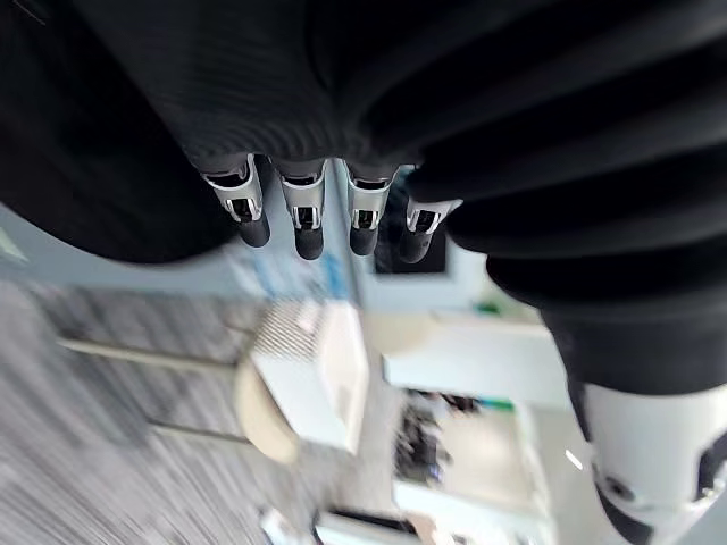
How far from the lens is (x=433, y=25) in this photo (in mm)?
49

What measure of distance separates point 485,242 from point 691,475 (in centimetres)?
16.6

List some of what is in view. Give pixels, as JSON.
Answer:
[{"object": "basket", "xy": [324, 374]}]

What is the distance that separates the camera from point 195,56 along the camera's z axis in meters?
0.062

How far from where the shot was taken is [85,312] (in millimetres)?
861

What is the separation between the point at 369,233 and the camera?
176 millimetres

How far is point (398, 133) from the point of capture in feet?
0.217

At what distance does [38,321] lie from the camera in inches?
29.93

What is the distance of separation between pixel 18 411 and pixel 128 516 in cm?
50.9

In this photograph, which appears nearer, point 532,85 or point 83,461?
point 532,85

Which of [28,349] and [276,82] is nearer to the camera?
[276,82]

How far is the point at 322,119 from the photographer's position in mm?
71

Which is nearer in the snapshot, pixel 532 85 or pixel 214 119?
pixel 532 85

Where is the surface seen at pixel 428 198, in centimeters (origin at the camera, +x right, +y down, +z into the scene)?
(1.3, -2.0, 7.9)

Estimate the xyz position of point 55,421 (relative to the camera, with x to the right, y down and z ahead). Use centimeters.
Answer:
(-74.0, 32.0, 80.1)

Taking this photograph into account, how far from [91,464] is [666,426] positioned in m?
1.203

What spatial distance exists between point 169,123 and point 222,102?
0.017m

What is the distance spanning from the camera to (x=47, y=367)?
781 mm
